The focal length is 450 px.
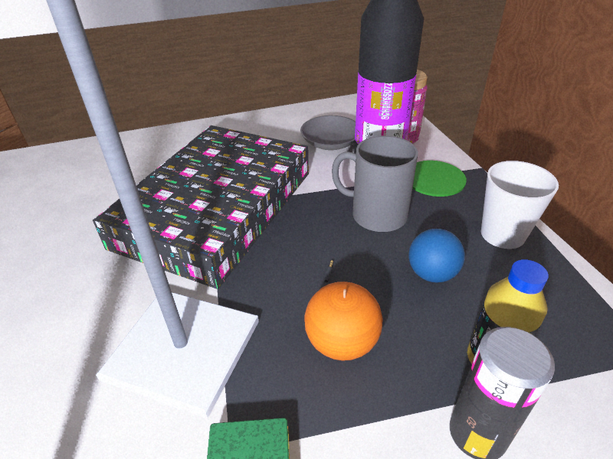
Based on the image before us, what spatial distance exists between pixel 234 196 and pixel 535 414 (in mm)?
434

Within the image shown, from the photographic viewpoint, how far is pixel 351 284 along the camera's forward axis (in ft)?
1.561

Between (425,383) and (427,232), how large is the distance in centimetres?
17.7

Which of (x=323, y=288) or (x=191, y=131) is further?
(x=191, y=131)

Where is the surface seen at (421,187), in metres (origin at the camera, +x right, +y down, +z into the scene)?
(0.182, -0.068, 0.716)

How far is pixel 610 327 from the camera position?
0.512 m

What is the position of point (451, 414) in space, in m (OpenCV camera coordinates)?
(0.142, 0.181, 0.440)

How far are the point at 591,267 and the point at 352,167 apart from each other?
14.90 inches

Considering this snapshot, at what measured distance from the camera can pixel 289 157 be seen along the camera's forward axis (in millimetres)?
696

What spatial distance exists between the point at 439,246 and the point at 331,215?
193mm

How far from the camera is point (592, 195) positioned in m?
0.872

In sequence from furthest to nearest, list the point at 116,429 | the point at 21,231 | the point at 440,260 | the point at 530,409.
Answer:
the point at 21,231 → the point at 440,260 → the point at 116,429 → the point at 530,409

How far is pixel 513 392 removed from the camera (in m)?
0.326

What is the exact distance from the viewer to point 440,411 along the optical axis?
1.450ft

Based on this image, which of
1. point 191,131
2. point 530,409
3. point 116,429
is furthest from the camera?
point 191,131

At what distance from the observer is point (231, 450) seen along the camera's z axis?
39.2 centimetres

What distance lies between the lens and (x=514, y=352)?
13.25 inches

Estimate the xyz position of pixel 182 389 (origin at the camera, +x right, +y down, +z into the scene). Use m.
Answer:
(-0.124, 0.160, 0.450)

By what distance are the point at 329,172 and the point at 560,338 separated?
0.418 m

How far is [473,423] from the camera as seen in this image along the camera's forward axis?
1.230ft

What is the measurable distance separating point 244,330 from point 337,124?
49.2 cm
